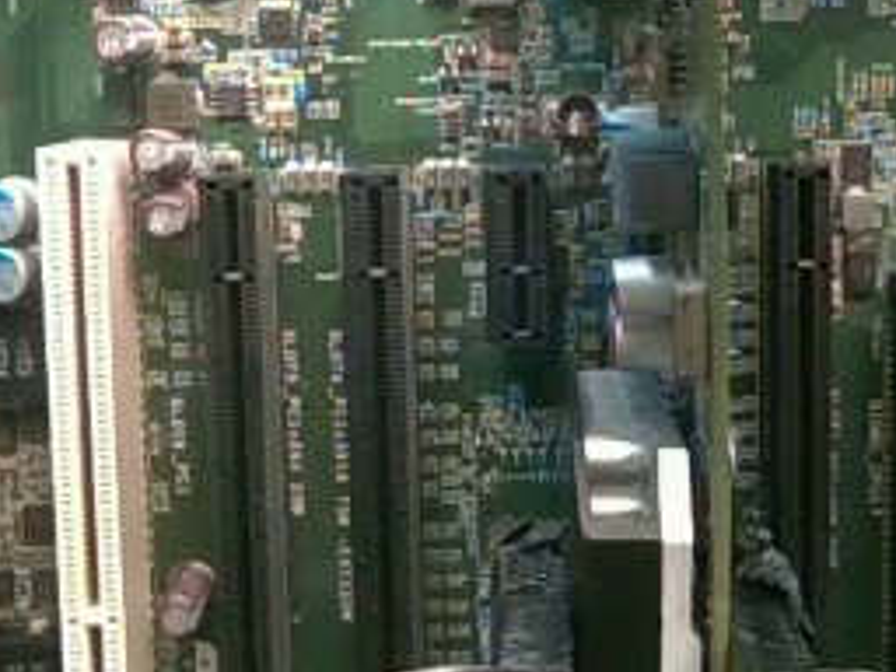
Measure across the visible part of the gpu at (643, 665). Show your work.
Actual span ≈ 1.2 cm
Endpoints: (575, 665), (701, 665)
Span in the image = 701 - 575 = 126 px
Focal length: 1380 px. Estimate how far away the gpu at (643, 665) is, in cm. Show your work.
Distance from the camera = focal length · actual span / span in the image = 1380 · 1.2 / 126 = 13.1 cm
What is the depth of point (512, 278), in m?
0.20
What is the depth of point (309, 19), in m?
0.20
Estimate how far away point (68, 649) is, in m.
0.20
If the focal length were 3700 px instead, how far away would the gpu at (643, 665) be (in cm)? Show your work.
Distance from the camera = focal length · actual span / span in the image = 3700 · 1.2 / 126 = 35.2 cm
